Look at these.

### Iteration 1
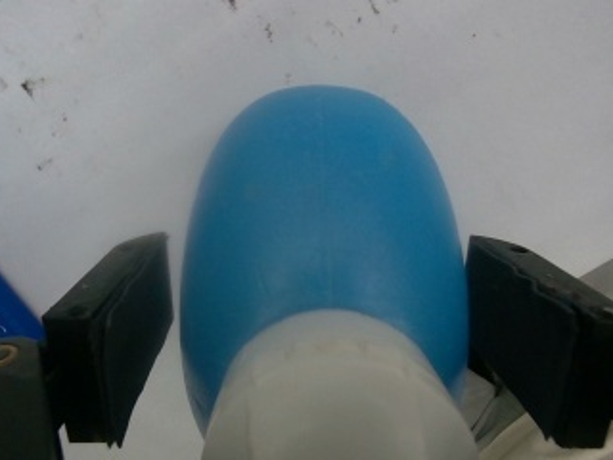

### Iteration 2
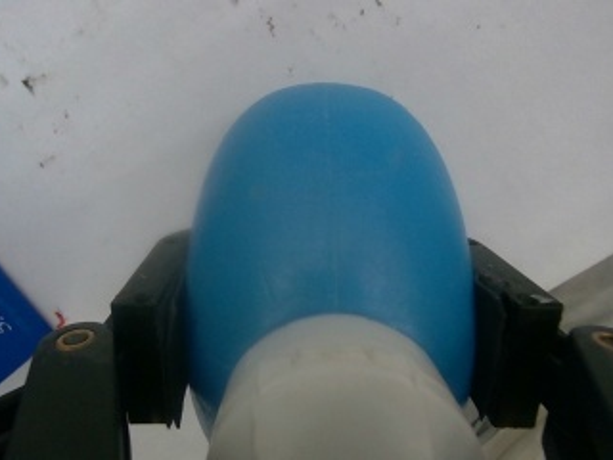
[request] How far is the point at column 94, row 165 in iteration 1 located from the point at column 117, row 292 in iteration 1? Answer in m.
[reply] About 0.175m.
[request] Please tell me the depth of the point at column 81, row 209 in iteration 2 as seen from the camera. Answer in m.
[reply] About 0.225m.
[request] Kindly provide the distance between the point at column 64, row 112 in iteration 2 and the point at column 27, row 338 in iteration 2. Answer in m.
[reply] About 0.128m.
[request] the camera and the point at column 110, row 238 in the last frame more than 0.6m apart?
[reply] No.
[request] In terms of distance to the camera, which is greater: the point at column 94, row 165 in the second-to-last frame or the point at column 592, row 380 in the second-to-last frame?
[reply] The point at column 94, row 165 in the second-to-last frame.
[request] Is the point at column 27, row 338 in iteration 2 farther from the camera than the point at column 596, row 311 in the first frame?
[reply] Yes.
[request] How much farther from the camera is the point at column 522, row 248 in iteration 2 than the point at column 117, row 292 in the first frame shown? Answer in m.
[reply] 0.165m.
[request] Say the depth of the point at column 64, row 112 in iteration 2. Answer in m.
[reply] About 0.213m.
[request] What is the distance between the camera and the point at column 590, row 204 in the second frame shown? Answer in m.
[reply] About 0.233m.
